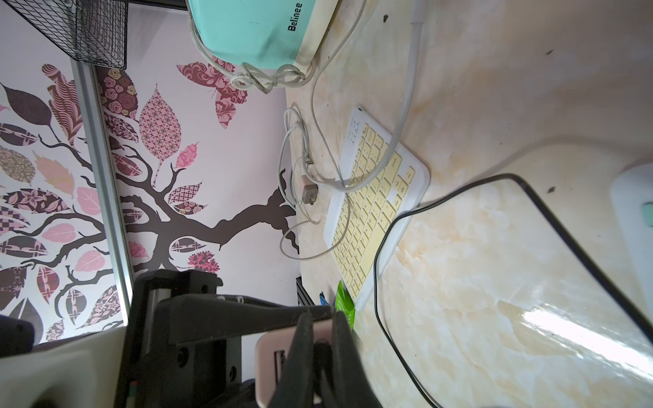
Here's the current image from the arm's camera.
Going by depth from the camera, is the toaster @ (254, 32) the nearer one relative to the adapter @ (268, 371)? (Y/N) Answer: N
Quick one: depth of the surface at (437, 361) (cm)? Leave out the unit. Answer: 21.9
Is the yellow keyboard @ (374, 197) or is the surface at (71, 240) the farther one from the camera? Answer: surface at (71, 240)
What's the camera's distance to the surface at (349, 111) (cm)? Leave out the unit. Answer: 32.6
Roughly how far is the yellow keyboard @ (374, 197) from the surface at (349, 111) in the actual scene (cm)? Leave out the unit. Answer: 12.6
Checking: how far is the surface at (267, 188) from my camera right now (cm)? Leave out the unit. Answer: 69.4
